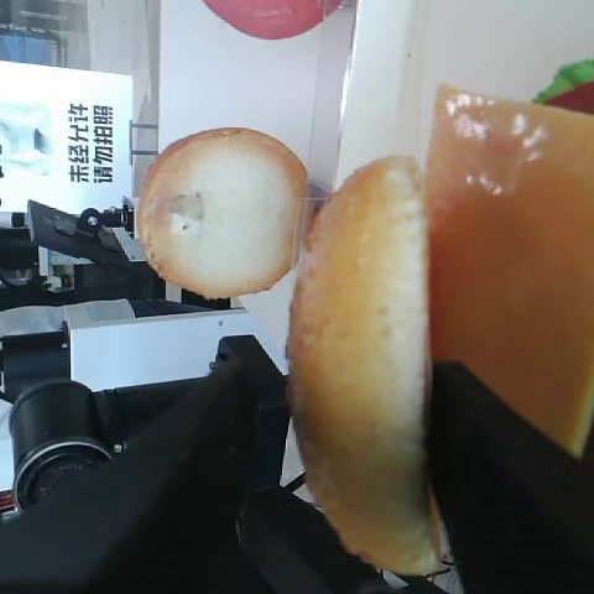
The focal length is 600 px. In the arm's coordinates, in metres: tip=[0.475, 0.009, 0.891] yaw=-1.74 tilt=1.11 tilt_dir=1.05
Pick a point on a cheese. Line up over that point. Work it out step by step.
Cheese: at (547, 194)
Spot straight below the gripper: (338, 401)
Offset right in the picture ~ 0.011 m
Offset up in the picture ~ 0.042 m
Picture right, in the arm's axes = (cos(yaw), sin(yaw)) = (cos(-1.74), sin(-1.74)) = (-0.168, -0.986)
Picture up, in the arm's axes = (-sin(yaw), cos(yaw)) = (0.986, -0.168)
Move = offset right * picture right + offset up * picture up = 0.011 * (-0.168, -0.986) + 0.042 * (0.986, -0.168) = (0.040, -0.018) m
New position = tip + move = (0.475, 0.009) + (0.040, -0.018) = (0.515, -0.009) m
Distance to move = sqrt(0.040**2 + (-0.018)**2) = 0.044 m
Lined up already (within 0.02 m)? 0.044 >= 0.02, so no
